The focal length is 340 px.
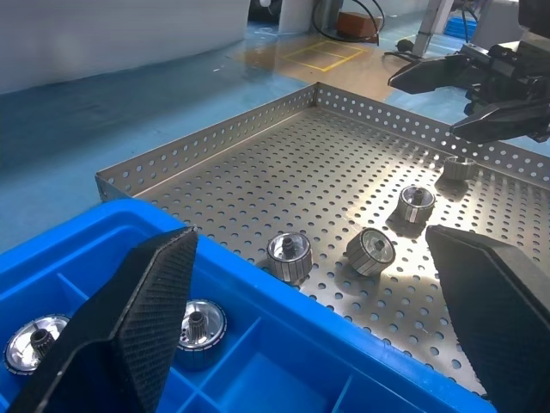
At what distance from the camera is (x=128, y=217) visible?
0.22 m

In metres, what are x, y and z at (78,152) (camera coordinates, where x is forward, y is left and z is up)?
(0.383, 0.231, 0.068)

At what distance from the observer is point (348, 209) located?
13.74 inches

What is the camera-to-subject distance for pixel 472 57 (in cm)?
27.2

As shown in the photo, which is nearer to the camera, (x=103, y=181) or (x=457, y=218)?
(x=103, y=181)

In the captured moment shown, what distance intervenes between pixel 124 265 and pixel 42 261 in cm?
15.1

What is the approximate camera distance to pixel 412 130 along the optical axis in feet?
1.65

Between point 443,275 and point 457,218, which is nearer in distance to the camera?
point 443,275

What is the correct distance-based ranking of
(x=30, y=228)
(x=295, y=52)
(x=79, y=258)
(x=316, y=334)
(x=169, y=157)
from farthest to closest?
1. (x=295, y=52)
2. (x=169, y=157)
3. (x=30, y=228)
4. (x=79, y=258)
5. (x=316, y=334)

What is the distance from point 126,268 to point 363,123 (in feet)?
1.70

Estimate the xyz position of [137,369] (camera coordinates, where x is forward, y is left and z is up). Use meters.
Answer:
(0.063, 0.027, -0.030)

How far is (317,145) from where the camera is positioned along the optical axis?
457 mm

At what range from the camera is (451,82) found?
0.29 meters

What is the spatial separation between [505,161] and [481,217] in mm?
146

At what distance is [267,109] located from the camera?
0.48m

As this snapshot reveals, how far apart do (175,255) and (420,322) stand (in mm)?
217

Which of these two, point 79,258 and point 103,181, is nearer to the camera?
point 79,258

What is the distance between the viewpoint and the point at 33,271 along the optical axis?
0.18 meters

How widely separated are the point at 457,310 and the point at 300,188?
0.29 m

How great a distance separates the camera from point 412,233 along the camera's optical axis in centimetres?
33.0

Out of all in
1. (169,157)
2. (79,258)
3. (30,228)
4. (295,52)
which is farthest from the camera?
(295,52)

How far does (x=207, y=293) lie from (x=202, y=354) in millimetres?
36

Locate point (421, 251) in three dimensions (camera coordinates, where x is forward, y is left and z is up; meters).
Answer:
(0.307, -0.133, -0.037)
